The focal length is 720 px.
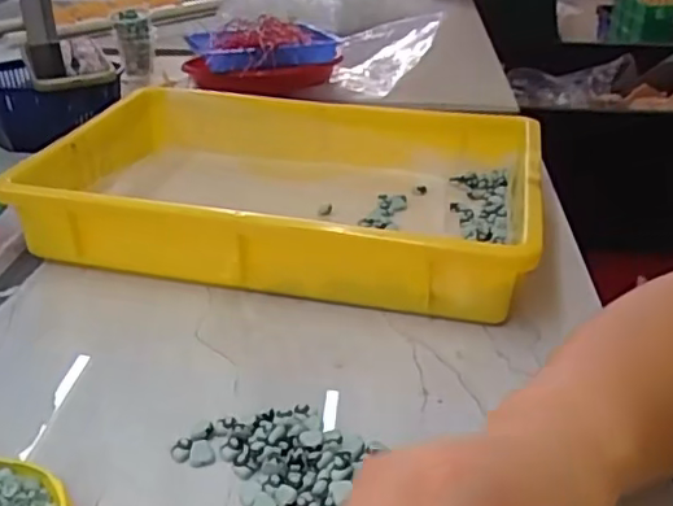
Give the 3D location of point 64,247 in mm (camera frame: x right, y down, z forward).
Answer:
(-194, -4, 505)

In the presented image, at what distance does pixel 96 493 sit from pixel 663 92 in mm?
1343

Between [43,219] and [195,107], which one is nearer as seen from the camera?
[43,219]

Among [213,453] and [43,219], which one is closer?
[213,453]

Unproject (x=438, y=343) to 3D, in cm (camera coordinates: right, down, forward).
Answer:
(6.3, 5.5, 44.8)

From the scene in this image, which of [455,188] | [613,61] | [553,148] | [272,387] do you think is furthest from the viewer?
[613,61]

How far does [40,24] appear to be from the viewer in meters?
0.961

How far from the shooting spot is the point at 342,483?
335mm

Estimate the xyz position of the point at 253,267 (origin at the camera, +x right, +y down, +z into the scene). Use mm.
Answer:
(-55, 10, 477)

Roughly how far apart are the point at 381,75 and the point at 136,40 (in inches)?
13.10

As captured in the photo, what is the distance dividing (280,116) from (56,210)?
237mm

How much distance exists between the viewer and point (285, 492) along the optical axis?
1.095 feet

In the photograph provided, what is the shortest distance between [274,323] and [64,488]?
17.1 centimetres

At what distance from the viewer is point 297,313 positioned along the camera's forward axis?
0.478 m

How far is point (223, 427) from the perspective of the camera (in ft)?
1.224

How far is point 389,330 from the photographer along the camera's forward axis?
1.507 ft

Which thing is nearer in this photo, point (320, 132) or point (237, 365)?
point (237, 365)

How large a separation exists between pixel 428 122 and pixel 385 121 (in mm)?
37

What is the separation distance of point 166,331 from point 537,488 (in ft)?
1.026

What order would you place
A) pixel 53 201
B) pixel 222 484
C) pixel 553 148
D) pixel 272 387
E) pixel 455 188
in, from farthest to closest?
pixel 553 148, pixel 455 188, pixel 53 201, pixel 272 387, pixel 222 484

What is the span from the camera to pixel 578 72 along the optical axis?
4.438 ft

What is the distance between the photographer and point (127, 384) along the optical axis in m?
0.407

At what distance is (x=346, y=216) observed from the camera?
59.8 cm
